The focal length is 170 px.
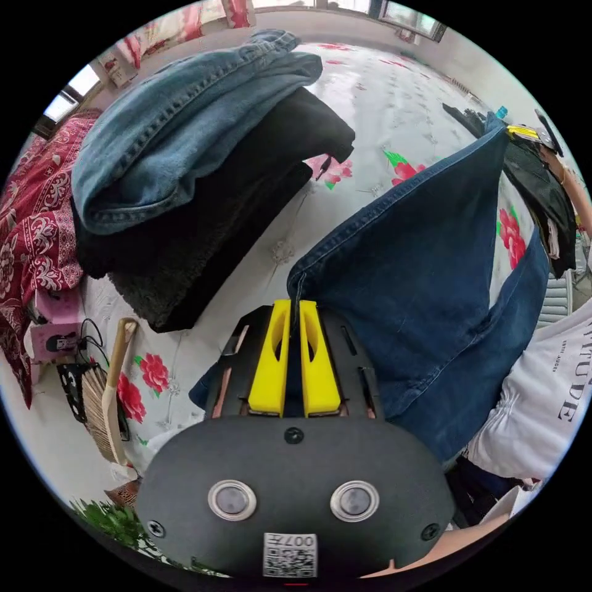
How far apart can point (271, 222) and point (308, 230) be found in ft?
0.208

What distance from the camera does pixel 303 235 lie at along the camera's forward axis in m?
0.272

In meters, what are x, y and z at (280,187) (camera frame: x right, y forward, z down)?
(-0.033, 0.253, -0.188)

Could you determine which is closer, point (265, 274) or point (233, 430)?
point (233, 430)

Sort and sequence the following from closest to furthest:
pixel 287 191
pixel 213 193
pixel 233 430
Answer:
pixel 233 430
pixel 213 193
pixel 287 191

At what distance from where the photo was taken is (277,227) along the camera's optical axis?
274 mm

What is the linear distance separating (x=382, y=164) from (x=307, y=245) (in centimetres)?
24.8

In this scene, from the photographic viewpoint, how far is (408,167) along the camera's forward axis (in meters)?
0.267

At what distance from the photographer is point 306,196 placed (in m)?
0.273

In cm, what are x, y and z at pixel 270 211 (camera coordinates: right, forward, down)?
(-5.0, 26.6, -15.0)

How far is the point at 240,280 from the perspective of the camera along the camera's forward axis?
10.79 inches

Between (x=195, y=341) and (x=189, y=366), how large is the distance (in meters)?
0.054

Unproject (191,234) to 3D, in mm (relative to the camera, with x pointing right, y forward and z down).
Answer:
(-137, 184, -83)

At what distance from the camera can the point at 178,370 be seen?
27.4 centimetres

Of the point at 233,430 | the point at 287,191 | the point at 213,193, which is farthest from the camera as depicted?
the point at 287,191

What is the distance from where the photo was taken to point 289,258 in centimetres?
27.1

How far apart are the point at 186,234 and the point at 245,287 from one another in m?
0.124

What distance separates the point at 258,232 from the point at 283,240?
46 millimetres

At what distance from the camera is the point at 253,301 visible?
27.3 centimetres

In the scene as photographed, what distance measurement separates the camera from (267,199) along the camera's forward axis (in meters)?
0.253

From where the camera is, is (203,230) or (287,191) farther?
(287,191)

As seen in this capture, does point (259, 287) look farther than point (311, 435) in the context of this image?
Yes

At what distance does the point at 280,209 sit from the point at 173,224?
0.175 metres
